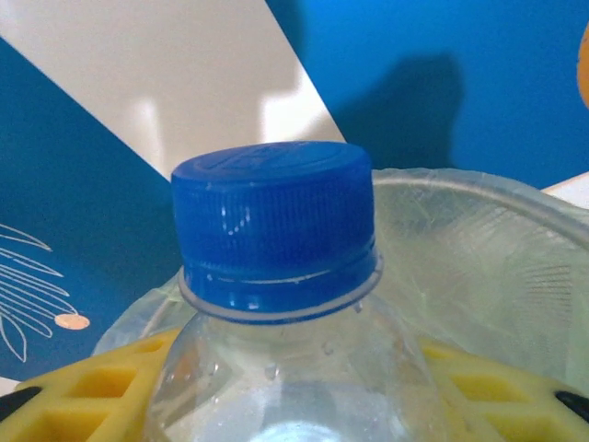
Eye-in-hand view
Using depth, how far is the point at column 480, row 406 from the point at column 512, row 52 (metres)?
0.222 m or so.

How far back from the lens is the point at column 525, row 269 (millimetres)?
I'd estimate 166 mm.

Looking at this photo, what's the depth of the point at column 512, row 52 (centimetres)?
21.1 cm or so.

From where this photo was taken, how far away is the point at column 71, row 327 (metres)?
The camera is 0.397 m from the point at column 71, row 327.

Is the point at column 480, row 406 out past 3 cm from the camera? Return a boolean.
true

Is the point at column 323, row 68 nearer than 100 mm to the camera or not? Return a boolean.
false

